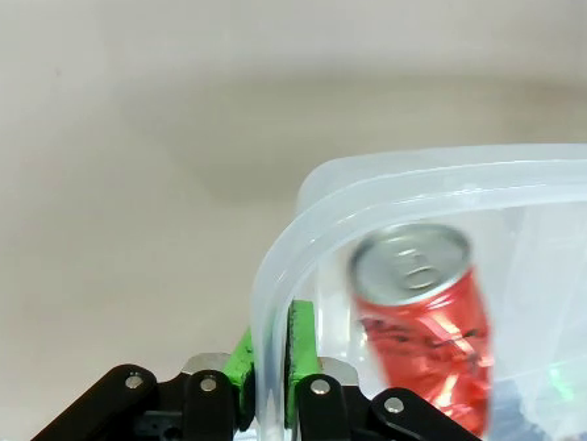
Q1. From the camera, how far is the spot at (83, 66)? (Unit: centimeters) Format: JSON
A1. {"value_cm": 27.9}

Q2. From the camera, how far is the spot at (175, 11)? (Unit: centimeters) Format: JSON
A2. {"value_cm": 27.8}

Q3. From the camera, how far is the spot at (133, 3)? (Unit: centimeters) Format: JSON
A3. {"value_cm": 27.1}

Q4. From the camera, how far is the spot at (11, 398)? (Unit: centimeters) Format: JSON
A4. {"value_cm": 36.6}

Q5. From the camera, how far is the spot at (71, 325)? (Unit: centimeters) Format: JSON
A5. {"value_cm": 34.8}

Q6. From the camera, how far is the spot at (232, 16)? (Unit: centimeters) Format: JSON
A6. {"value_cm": 28.7}

